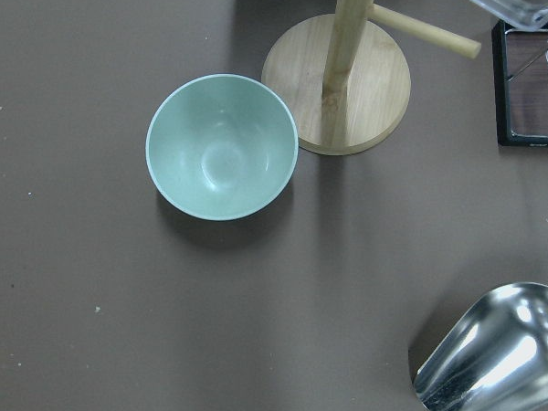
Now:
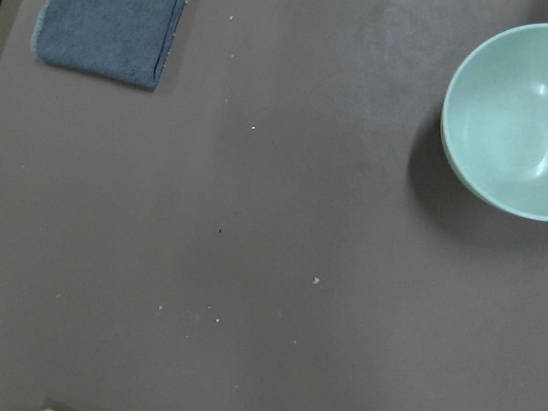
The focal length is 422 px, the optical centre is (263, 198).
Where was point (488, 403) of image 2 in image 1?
[248, 376]
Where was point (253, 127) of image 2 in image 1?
[30, 193]
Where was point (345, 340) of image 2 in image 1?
[129, 353]
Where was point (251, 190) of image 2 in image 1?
[34, 245]
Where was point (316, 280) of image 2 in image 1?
[97, 309]
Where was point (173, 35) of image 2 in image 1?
out of view
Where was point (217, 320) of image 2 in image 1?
[20, 364]
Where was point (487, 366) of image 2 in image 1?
[242, 346]
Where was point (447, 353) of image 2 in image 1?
[210, 343]
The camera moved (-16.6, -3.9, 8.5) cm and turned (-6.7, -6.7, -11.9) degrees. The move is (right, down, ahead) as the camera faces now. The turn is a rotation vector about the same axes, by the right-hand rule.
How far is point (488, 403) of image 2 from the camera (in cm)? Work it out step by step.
In image 1: (248, 376)
Lens distortion: small
With the camera's turn undone = (248, 376) rotated by (6.7, 6.7, 11.9) degrees = (267, 319)
Parallax in x = 267 − 488 = -221 px
Pixels from centre = 267 − 263 = 4 px
Depth = (focal length × move right − pixels from centre × move ahead) / parallax = (422 × (-16.6) − 4 × 8.5) / (-221) = (-7005.2 − 34) / (-221) = -7039.2 / (-221) = 31.9 cm
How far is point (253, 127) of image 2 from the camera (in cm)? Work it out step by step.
In image 1: (30, 193)
Lens distortion: small
With the camera's turn undone = (30, 193) rotated by (6.7, 6.7, 11.9) degrees = (98, 104)
Parallax in x = 98 − 253 = -155 px
Pixels from centre = 98 − 263 = -165 px
Depth = (focal length × move right − pixels from centre × move ahead) / parallax = (422 × (-16.6) − (-165) × 8.5) / (-155) = (-7005.2 − (-1402.5)) / (-155) = -5602.7 / (-155) = 36.1 cm
